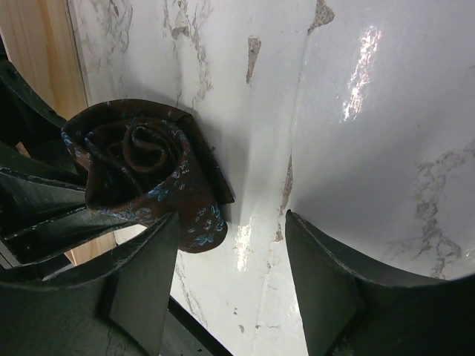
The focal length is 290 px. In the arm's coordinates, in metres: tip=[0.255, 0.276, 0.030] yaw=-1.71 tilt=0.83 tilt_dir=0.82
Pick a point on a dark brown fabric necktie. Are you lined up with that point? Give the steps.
Dark brown fabric necktie: pixel (142, 150)
Where the gripper would land, going straight down: (258, 203)
Offset right in the image ≈ -0.055 m
Offset up in the image ≈ 0.029 m
Image right, in the arm's axes = (cos(yaw), sin(yaw)) = (cos(-1.71), sin(-1.71)) = (-0.139, -0.990)
Image up, in the arm's axes = (-sin(yaw), cos(yaw)) = (0.990, -0.139)
Move = offset right * image right + offset up * image up = -0.055 * (-0.139, -0.990) + 0.029 * (0.990, -0.139) = (0.036, 0.050) m
Goal = tip + move = (0.255, 0.276) + (0.036, 0.050) = (0.291, 0.326) m
Distance to move = sqrt(0.036^2 + 0.050^2) = 0.062 m
Lined up (within 0.02 m)? 0.062 >= 0.02, so no
